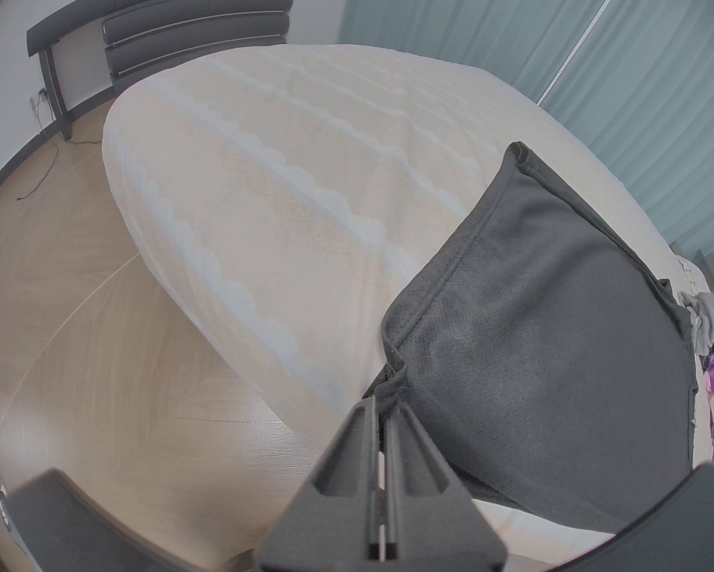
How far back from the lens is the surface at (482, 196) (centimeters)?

17.6 cm.

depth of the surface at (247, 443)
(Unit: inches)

15.9 in.

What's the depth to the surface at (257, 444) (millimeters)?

409 mm.

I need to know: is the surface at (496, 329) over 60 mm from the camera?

Yes.

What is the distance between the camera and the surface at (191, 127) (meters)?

0.150 m.

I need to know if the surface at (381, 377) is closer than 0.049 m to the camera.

No.

